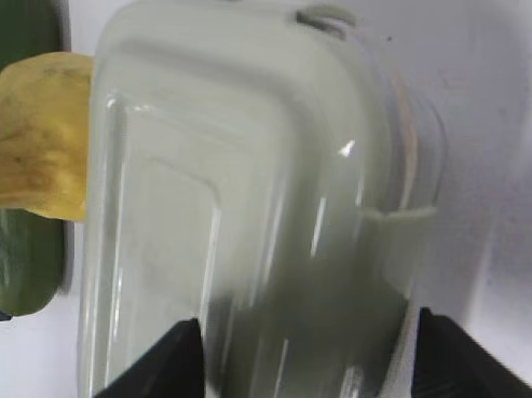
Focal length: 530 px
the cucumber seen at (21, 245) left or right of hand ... Left.
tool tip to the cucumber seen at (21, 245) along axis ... 160 mm.
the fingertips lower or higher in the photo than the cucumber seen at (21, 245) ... Lower.
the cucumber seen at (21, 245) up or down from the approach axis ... Down.
